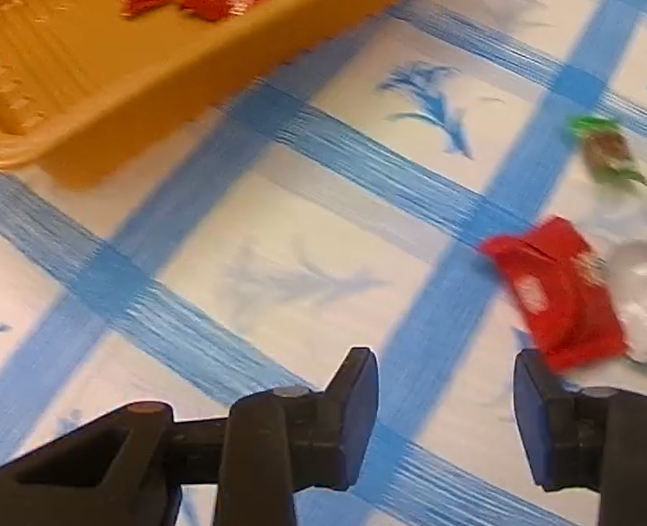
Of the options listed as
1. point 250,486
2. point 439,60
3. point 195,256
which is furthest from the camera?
point 439,60

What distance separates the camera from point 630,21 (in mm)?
361

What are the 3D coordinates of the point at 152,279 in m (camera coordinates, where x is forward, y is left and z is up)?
(0.265, 0.070, -0.007)

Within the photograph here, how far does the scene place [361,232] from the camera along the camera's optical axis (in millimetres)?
279

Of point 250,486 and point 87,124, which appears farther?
point 87,124

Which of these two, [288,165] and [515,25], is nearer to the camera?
[288,165]

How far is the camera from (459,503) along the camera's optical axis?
0.726 ft

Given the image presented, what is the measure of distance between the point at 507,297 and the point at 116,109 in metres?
0.169

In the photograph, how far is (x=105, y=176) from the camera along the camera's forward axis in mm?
289

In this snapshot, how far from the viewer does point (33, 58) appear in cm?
32.6

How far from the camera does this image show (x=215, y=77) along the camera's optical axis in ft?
0.930

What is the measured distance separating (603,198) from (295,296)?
0.151m

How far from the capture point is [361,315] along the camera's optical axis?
25.9 centimetres

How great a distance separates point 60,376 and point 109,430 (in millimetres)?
166

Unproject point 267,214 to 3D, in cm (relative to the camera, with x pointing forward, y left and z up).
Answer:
(28.2, 2.4, 2.0)

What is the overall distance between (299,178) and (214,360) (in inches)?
3.59

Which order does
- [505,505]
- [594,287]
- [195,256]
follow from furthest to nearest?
[195,256]
[594,287]
[505,505]

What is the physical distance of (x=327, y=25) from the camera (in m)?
0.321

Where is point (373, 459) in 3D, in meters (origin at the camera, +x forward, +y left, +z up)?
(0.230, -0.016, -0.070)

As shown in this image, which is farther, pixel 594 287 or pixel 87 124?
pixel 594 287

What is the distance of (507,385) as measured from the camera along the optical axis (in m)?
0.244

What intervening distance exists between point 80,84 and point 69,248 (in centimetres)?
9.6

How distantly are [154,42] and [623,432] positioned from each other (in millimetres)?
314
